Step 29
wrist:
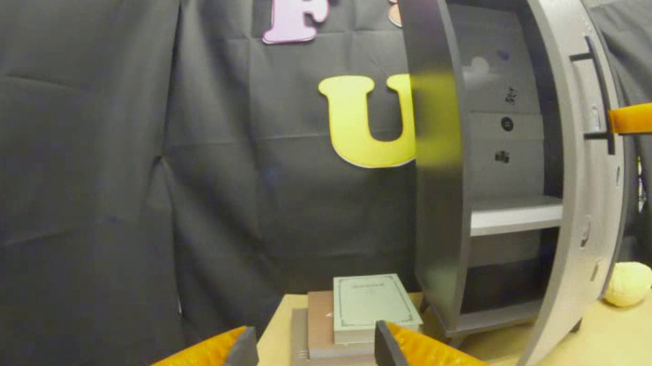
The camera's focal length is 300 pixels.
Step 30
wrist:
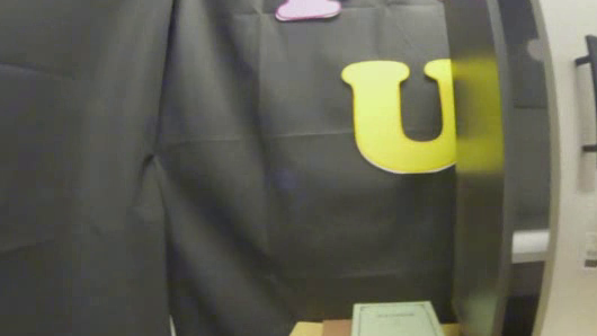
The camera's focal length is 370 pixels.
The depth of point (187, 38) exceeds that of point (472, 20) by forty-seven centimetres.
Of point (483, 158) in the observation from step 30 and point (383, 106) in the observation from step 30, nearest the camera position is point (483, 158) in the observation from step 30.
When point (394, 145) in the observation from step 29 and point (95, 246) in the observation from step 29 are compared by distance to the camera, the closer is point (95, 246) in the observation from step 29.
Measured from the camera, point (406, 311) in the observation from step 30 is seventy-one centimetres away.
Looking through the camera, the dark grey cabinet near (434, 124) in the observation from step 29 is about fifty-eight centimetres away.
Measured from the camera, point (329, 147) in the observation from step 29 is ninety centimetres away.
